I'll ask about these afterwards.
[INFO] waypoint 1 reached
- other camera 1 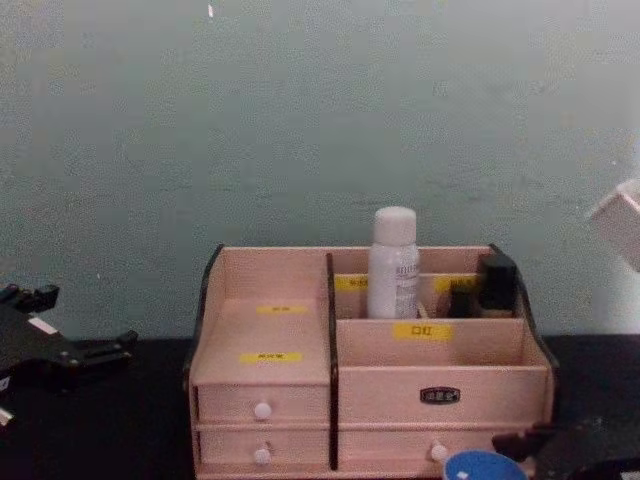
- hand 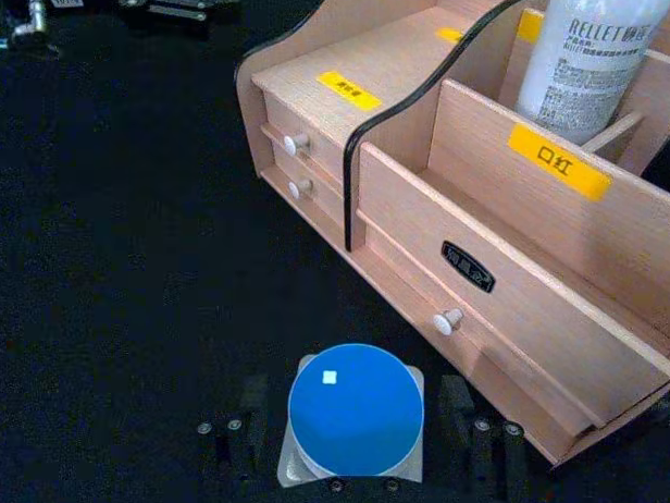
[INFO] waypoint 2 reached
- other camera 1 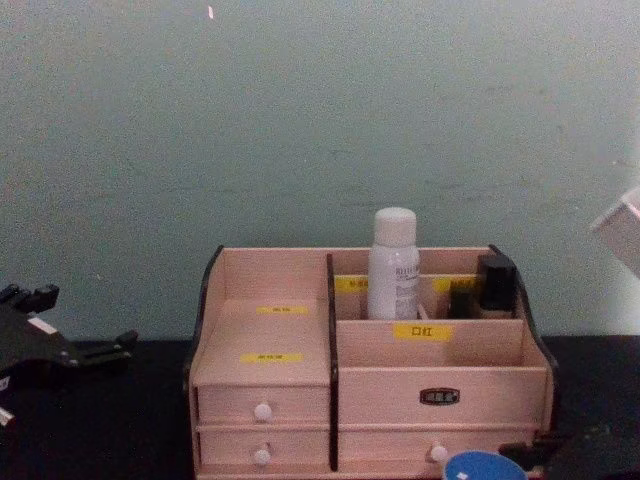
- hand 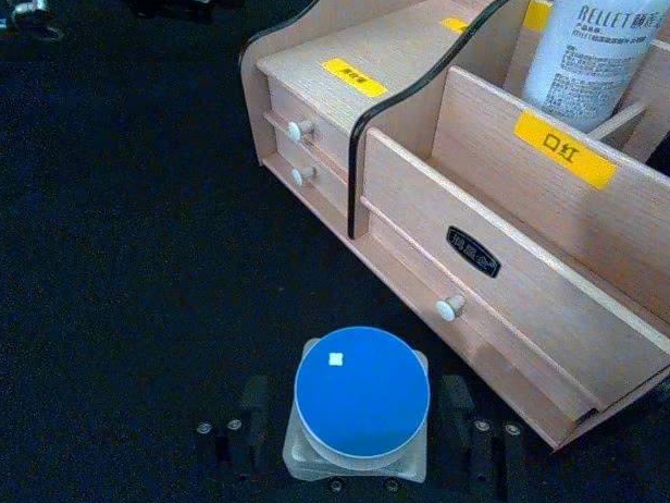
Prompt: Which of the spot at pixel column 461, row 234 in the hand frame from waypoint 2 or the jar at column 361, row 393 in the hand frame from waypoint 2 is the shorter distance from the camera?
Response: jar at column 361, row 393 in the hand frame from waypoint 2

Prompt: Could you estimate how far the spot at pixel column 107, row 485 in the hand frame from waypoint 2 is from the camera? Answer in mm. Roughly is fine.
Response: 199

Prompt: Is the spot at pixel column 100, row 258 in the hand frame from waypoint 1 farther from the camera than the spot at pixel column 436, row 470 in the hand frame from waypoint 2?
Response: Yes

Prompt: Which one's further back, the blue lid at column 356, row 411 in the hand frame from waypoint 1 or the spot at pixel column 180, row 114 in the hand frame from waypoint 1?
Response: spot at pixel column 180, row 114 in the hand frame from waypoint 1

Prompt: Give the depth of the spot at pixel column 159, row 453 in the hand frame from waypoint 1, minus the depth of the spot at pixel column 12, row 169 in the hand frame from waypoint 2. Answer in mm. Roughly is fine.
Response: -128

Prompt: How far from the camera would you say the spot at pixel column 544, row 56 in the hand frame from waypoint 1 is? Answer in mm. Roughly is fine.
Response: 191

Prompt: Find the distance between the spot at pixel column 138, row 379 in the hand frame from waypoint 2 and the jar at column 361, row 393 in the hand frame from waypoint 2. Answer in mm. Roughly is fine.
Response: 133

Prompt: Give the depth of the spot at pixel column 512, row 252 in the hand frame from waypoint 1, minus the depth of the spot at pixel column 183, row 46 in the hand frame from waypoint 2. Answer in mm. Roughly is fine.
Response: -297

